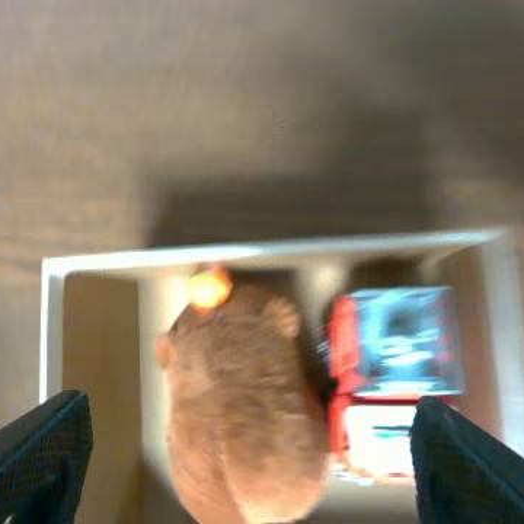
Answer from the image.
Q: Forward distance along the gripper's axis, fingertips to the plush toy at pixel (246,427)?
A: 9.0 cm ahead.
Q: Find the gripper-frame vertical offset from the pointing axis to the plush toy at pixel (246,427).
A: The gripper should go 8.6 cm down.
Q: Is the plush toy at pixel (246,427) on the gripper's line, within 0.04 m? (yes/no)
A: No
